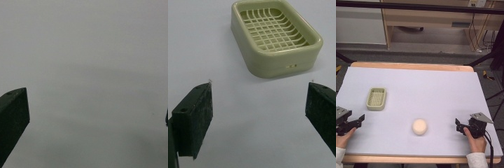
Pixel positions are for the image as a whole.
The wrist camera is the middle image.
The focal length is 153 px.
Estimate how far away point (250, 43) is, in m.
0.16
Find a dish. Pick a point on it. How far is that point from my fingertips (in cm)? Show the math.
Where the fingertips would meet: pixel (256, 94), depth ≈ 11.4 cm
Dish: pixel (275, 36), depth ≈ 20.1 cm
Forward = object depth - fingertip depth = 20.1 - 11.4 = 8.7 cm
Right of the fingertips ≈ 3.2 cm
Down from the fingertips ≈ -7.0 cm
Straight-line distance = √(forward² + right² + down²) = √(8.7² + 3.2² + (-7.0)²) = 11.6 cm
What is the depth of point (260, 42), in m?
0.19
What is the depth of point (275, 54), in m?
0.15
